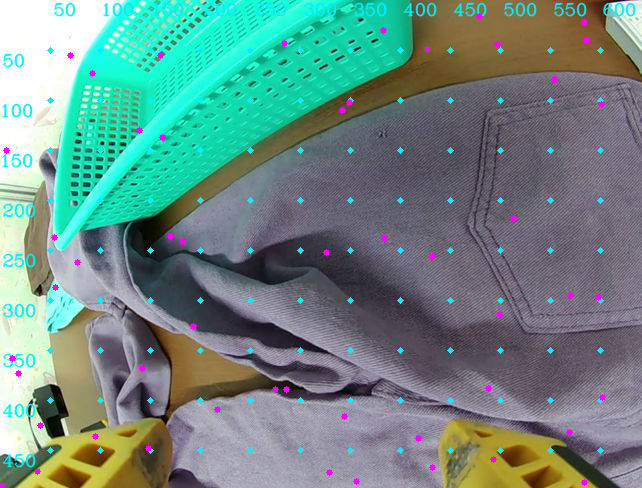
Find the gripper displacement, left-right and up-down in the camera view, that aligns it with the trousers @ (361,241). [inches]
Jog 1.0 inches right and 0.3 inches up.
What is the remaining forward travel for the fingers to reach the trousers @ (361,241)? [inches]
5.0 inches along the approach axis.
